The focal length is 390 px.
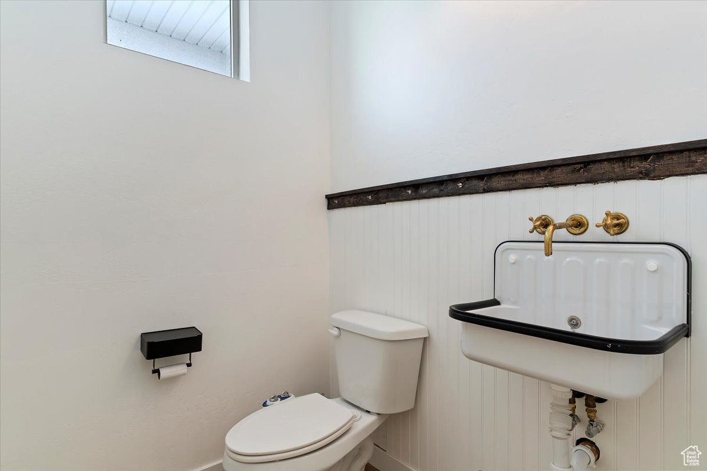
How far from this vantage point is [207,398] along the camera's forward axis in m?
1.74

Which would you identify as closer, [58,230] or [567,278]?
[567,278]

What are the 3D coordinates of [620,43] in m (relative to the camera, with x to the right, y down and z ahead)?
(0.75, -0.54, 1.08)

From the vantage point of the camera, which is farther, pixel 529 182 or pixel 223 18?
pixel 223 18

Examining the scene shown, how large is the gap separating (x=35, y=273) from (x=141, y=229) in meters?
0.37

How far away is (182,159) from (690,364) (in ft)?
6.12

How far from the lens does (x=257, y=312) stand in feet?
6.19

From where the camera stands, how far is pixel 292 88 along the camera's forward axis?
2035 mm

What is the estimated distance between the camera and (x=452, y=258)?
1487mm

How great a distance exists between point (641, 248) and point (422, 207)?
78cm

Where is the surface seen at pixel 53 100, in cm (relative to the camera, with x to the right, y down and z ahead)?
(-110, -49, 141)

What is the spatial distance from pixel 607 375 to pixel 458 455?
2.76ft

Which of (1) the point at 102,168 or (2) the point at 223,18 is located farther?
(2) the point at 223,18

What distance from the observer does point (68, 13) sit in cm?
144

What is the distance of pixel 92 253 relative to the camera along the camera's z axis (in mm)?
1479

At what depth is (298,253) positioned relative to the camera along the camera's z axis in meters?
2.03

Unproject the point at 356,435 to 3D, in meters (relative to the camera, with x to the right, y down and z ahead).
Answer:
(0.01, 0.75, 1.44)

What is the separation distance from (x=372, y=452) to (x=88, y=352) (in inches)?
48.9

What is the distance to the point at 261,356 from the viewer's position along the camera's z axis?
1.90 meters

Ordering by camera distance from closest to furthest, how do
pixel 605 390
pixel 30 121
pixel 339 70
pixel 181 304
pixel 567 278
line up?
1. pixel 605 390
2. pixel 567 278
3. pixel 30 121
4. pixel 181 304
5. pixel 339 70

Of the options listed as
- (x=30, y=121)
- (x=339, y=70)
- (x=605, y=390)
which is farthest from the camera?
(x=339, y=70)

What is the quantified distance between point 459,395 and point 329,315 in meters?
0.88

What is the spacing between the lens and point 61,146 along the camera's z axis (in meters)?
1.42
